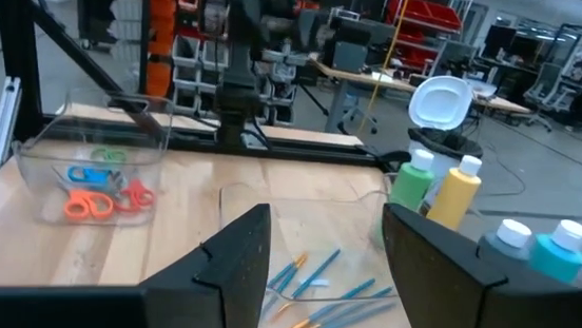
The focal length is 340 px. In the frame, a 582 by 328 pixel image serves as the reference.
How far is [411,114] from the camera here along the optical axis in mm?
2211

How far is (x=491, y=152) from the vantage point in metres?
3.99

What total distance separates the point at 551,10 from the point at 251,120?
240.90 inches

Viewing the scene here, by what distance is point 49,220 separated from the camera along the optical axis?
44.0cm

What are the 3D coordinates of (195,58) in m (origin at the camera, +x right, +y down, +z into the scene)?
(-0.615, -0.680, 2.175)

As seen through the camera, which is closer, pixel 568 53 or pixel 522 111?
pixel 522 111

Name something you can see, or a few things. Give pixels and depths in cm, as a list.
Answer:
- brushes [315,275]: 46.3 cm

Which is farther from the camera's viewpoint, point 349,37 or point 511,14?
point 511,14

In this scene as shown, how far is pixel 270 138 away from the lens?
791 mm

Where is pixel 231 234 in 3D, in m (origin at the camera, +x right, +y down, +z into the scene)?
(-0.014, 0.017, 0.081)

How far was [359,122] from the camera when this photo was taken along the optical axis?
3592 millimetres

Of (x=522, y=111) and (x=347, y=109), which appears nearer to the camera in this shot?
(x=522, y=111)

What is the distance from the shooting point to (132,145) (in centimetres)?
64.6

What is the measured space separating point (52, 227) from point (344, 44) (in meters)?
2.13

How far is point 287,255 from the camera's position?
19.20 inches

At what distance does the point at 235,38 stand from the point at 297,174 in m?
0.36

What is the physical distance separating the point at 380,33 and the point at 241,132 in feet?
6.70

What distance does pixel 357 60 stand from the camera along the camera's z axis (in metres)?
2.34
